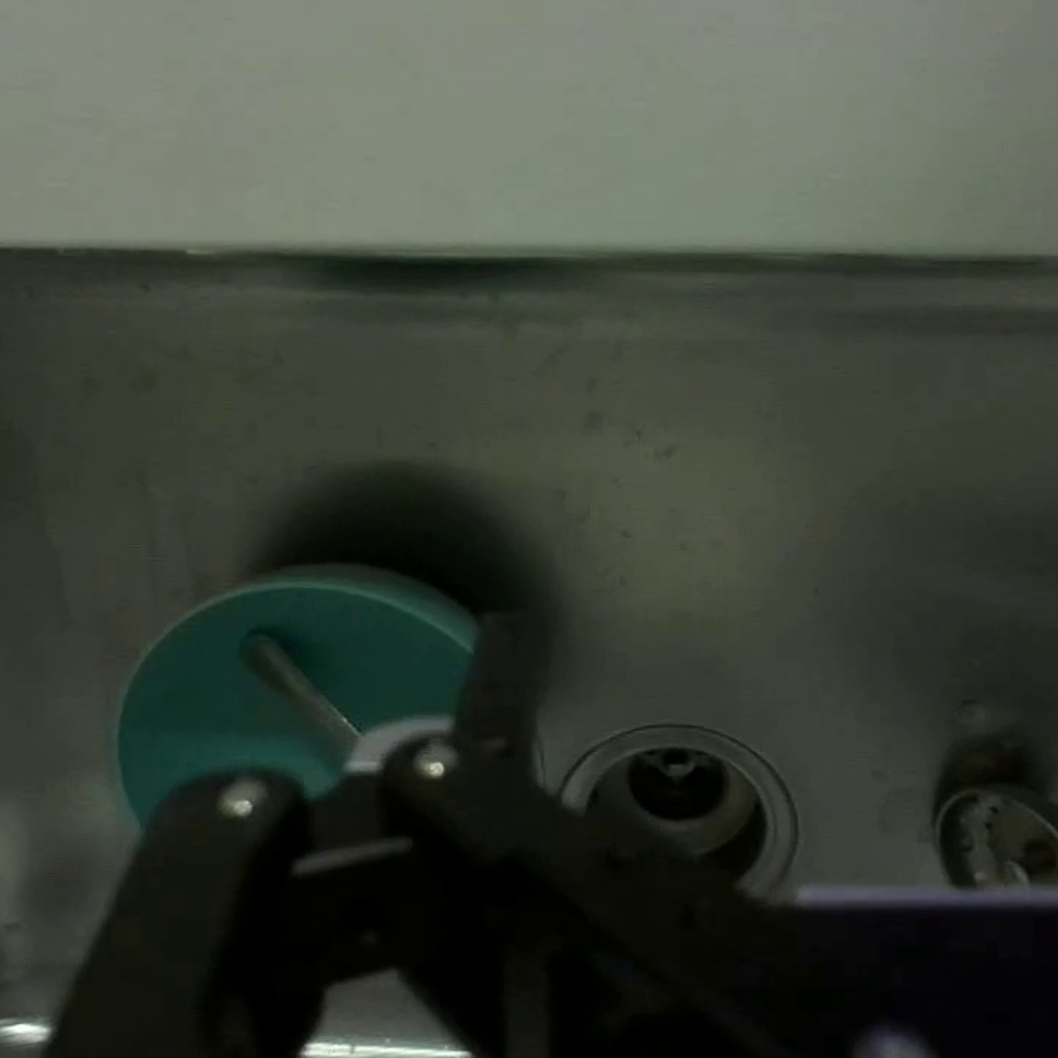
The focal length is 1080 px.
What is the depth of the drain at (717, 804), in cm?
51.6
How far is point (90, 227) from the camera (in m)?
0.27
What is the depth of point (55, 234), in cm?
27.0
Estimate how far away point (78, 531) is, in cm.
47.3
